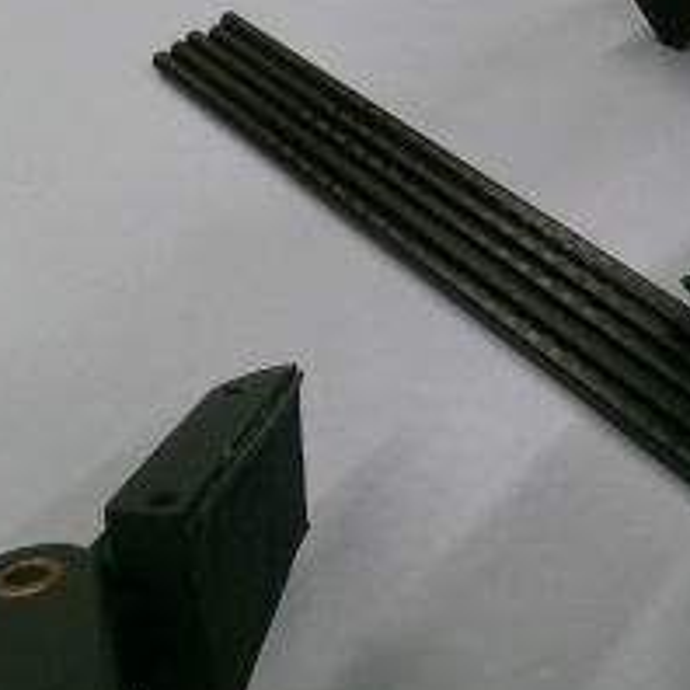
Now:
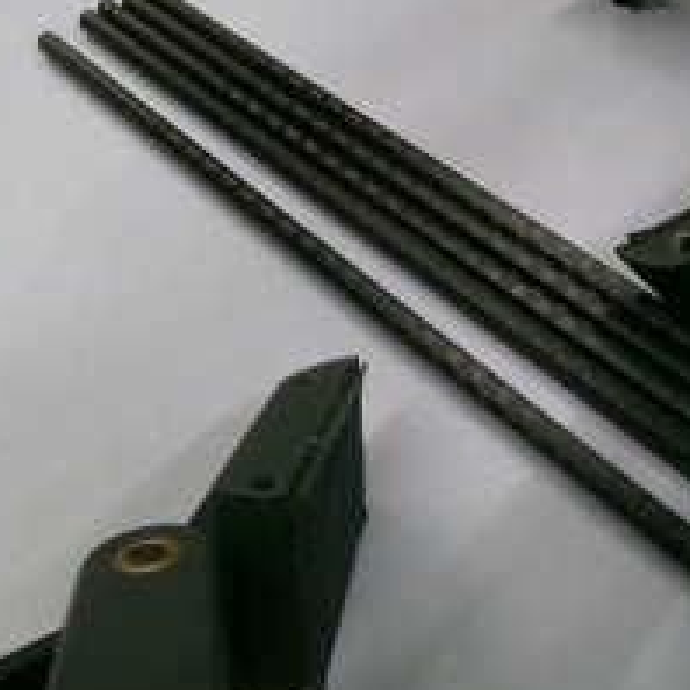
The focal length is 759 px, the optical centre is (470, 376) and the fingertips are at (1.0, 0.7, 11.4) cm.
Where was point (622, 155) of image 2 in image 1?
[674, 187]
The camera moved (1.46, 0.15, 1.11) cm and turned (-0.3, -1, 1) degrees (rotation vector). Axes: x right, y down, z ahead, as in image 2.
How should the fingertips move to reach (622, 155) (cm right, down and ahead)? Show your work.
Same point in image 1: (674, 187)
Lens distortion: small
With the camera's turn undone = (674, 187) rotated by (0.3, 1, -1) degrees = (685, 178)
Parallax in x = 685 - 622 = 63 px
Pixels from centre = 685 - 470 = 215 px
Depth = (focal length · move right - pixels from centre · move ahead) / parallax = (759 · 1.46 - 215 · 1.11) / 63 = (1108.14 - 238.65) / 63 = 869.49 / 63 = 13.8 cm
Right of the camera = (x - centre x) · depth / focal length = (622 - 470) · 13.8 / 759 = 2.8 cm
Down from the camera = (y - centre y) · depth / focal length = (155 - 376) · 13.8 / 759 = -4.0 cm
From the fingertips = (right, down, depth) - fingertips = (2.8, -4.0, 13.8) - (1.0, 0.7, 11.4) = (1.8, -4.7, 2.4) cm
Would the fingertips close on that exact spot? no
